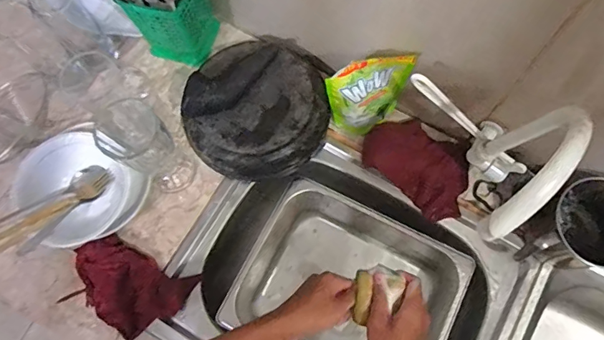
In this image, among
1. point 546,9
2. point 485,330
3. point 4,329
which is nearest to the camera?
point 546,9

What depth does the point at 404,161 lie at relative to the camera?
0.732 meters

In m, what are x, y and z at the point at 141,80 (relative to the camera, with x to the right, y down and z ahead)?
(-0.265, -0.147, 0.779)

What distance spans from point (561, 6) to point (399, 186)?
1.186ft

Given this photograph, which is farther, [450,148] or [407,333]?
[450,148]

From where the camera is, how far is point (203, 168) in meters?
0.751

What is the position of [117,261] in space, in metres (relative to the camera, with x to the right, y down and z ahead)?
(-0.273, 0.136, 0.693)

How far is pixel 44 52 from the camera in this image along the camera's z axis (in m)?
0.810

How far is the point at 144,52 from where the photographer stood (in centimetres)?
82.6

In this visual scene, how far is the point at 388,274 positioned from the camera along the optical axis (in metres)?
0.565

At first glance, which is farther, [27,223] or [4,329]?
[4,329]

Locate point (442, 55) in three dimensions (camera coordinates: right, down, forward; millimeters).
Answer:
(188, -154, 611)

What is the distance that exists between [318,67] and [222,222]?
0.948 ft

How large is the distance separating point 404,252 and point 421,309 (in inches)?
9.04

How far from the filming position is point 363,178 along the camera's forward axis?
0.746 m

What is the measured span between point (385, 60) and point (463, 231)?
0.295 m

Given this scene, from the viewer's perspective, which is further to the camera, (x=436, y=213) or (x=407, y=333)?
(x=436, y=213)

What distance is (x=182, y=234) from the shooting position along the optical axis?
2.365ft

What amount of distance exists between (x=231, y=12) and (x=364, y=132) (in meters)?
0.302

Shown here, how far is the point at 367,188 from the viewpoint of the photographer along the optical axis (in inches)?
29.00

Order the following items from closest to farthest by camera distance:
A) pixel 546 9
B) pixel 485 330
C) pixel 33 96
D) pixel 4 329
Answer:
pixel 546 9 → pixel 485 330 → pixel 33 96 → pixel 4 329

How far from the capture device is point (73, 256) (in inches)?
28.34

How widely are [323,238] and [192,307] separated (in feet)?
0.834
